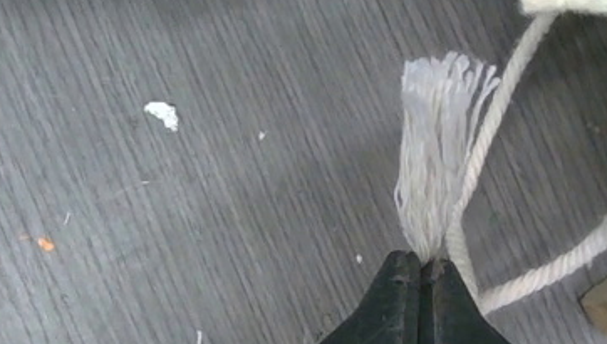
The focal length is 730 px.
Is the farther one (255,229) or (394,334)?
(255,229)

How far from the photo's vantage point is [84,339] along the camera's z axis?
20.5 centimetres

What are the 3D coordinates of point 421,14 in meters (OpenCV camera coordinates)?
(0.037, -0.048, 0.220)

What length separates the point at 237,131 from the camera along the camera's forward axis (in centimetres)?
21.3

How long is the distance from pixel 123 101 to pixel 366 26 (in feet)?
0.24

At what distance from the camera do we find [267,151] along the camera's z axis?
21.3 cm

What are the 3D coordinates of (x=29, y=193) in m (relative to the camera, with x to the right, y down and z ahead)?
(-0.071, 0.006, 0.207)

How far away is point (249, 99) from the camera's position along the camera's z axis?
214 millimetres

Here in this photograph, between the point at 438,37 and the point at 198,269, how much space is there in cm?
9.8

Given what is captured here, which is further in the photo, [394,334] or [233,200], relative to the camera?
[233,200]

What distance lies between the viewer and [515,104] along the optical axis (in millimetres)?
219

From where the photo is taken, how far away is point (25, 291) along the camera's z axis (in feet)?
0.67

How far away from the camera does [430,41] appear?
21.9 centimetres

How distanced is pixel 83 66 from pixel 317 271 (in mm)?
85

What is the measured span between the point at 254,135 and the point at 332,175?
0.082 feet

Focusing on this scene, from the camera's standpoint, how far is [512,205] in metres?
0.22

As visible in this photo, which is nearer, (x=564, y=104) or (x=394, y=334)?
(x=394, y=334)

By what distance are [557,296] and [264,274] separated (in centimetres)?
9.0

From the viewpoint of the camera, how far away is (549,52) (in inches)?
8.73

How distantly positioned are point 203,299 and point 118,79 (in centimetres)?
6.5

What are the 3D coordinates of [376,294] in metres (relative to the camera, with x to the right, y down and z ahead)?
(0.012, 0.020, 0.119)
